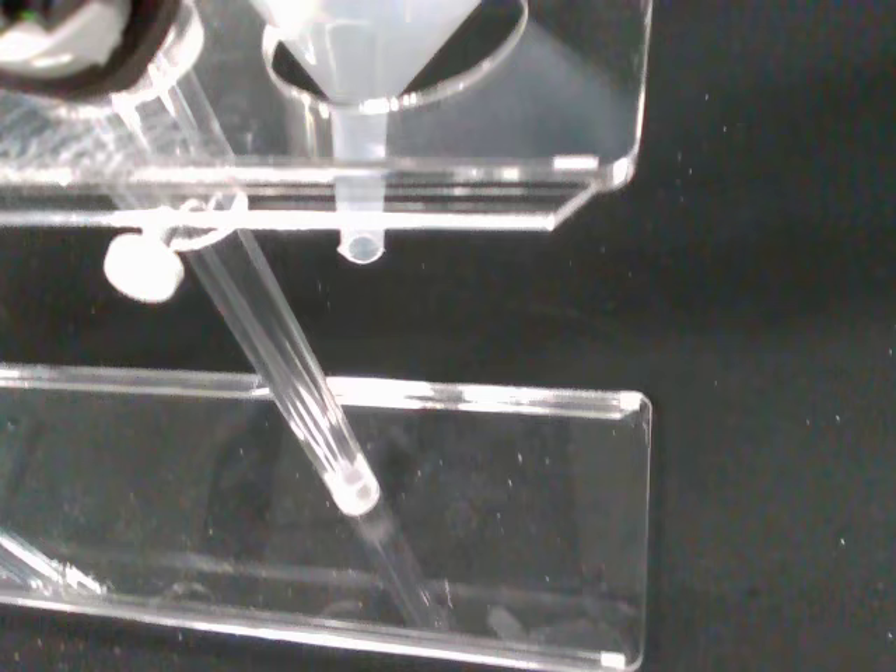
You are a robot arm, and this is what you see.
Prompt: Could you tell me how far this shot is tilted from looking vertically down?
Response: About 39 degrees

